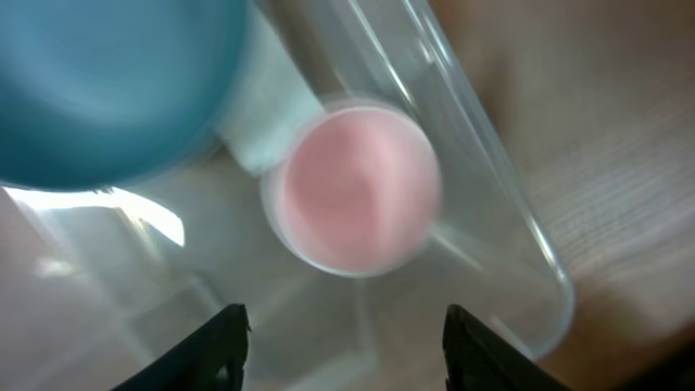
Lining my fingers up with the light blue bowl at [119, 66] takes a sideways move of 15cm to the left.
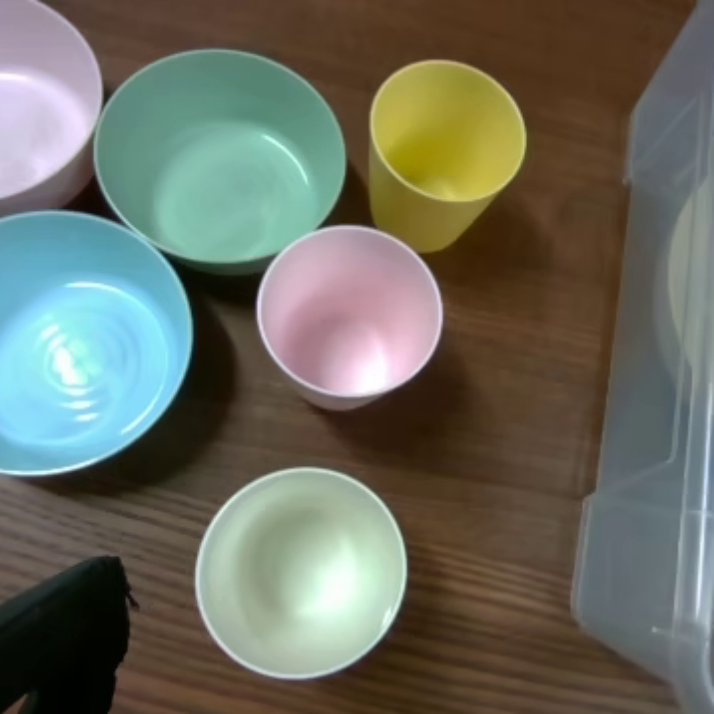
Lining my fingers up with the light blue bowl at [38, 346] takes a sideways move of 20cm to the left.
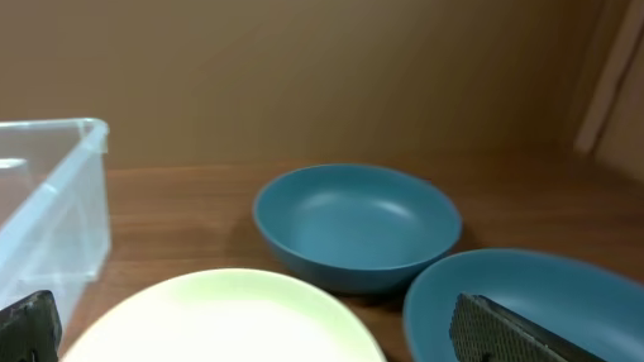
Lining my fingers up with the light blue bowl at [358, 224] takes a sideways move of 10cm to the right.
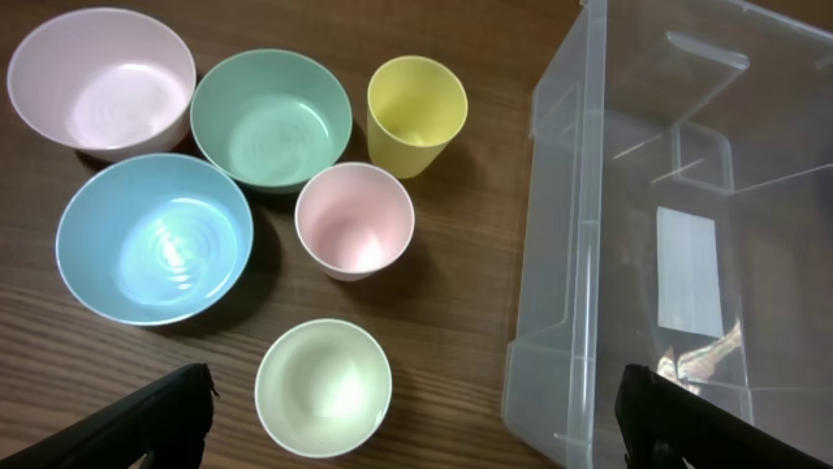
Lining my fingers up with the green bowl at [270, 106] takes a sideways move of 13cm to the left.
